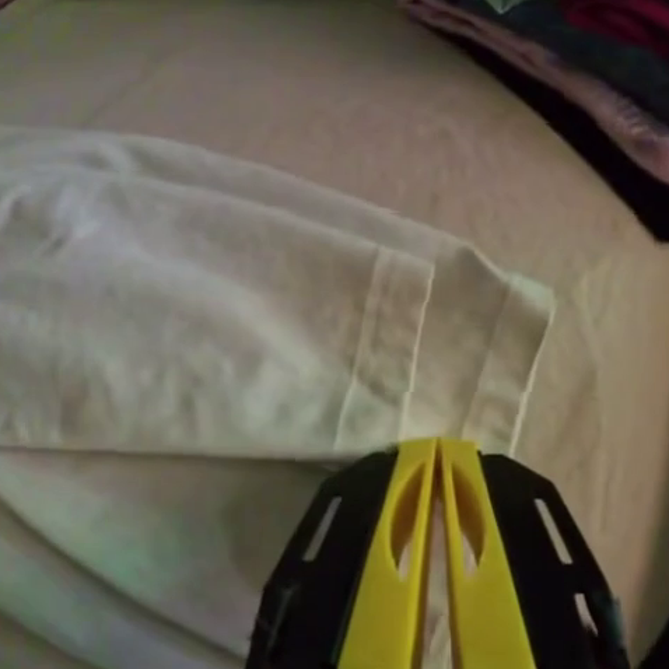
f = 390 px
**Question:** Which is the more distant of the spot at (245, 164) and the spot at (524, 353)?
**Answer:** The spot at (245, 164)

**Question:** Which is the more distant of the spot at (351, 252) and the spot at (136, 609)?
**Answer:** The spot at (351, 252)

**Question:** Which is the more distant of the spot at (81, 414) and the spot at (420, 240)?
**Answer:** The spot at (420, 240)

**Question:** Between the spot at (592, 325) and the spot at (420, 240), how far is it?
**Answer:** Approximately 4.3 inches

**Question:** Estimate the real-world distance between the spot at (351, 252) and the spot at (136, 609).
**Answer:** Approximately 7.1 inches

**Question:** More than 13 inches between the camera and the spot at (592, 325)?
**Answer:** No

